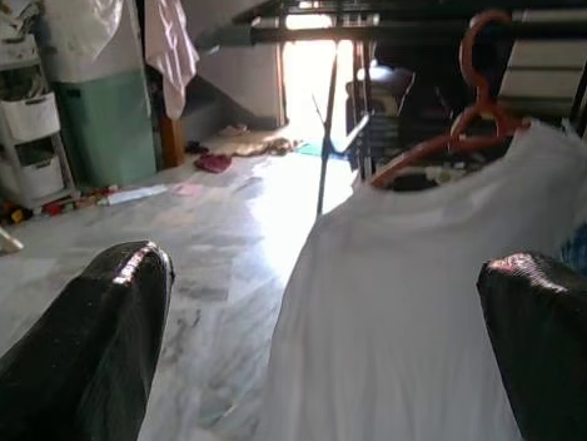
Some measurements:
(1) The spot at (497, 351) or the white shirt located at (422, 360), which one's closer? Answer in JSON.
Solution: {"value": "spot at (497, 351)"}
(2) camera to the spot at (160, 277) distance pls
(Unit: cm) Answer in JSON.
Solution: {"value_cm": 9.4}
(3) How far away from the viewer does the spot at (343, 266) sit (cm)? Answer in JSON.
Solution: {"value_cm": 48.5}
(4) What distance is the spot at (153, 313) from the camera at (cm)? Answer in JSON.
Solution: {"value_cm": 8.9}
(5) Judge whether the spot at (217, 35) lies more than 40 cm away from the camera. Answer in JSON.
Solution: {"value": true}
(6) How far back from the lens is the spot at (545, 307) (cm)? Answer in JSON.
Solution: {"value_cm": 8.1}
